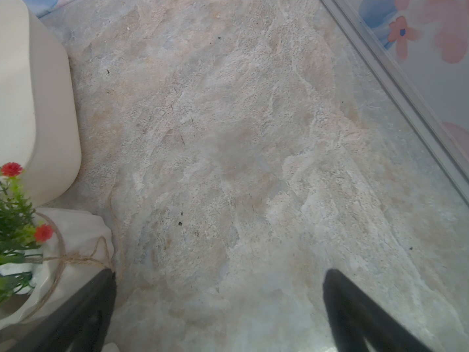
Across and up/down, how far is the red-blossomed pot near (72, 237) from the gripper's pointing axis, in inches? It's 5.9 inches to the left and 3.0 inches down.
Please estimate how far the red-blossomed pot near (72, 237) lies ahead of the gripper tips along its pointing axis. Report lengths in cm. Around 9.6 centimeters to go.
